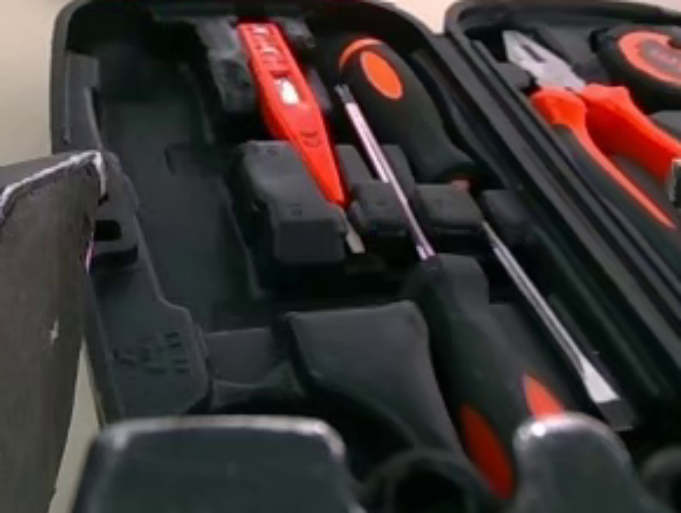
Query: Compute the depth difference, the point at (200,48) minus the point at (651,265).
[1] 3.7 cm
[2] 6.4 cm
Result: [2]
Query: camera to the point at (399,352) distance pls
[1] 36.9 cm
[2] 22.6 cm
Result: [2]
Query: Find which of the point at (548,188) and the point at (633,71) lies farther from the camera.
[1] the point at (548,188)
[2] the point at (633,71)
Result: [2]
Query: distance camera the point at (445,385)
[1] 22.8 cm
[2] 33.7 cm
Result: [1]
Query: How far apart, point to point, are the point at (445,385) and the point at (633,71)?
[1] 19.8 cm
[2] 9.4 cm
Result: [1]
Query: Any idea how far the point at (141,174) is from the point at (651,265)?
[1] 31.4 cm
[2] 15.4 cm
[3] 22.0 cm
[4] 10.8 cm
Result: [2]
